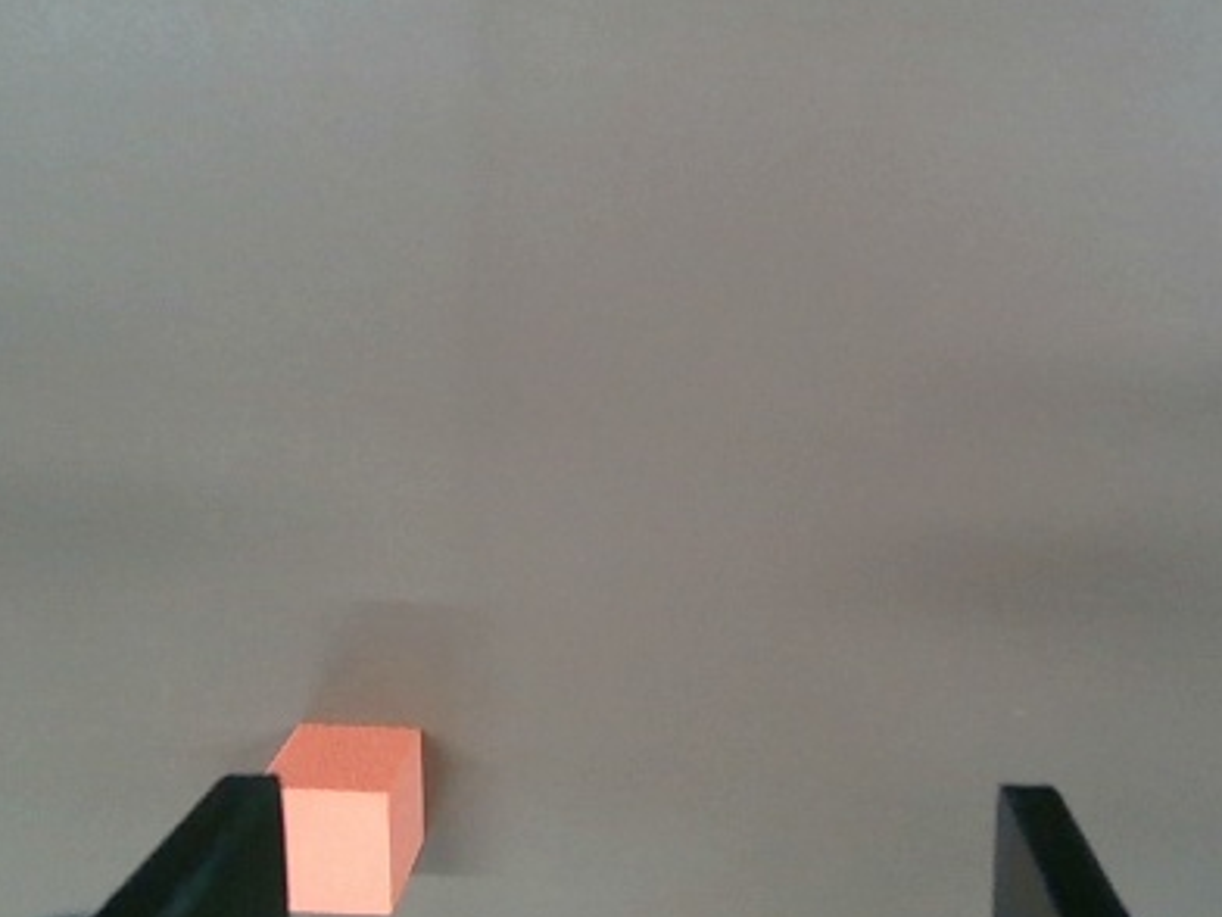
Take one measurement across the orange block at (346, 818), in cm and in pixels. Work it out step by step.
Actual size ≈ 8.4 cm
Opposite edges: (346, 725), (346, 912)
Apparent size = 912 − 725 = 187 px
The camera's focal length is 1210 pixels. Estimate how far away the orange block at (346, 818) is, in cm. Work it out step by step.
Distance from the camera = focal length × actual size / apparent size = 1210 × 8.4 / 187 = 54.4 cm
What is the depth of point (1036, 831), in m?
0.135
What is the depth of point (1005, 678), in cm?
58.9
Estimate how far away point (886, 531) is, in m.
0.571
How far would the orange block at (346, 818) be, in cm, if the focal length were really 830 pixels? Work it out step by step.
Distance from the camera = focal length × actual size / apparent size = 830 × 8.4 / 187 = 37.3 cm
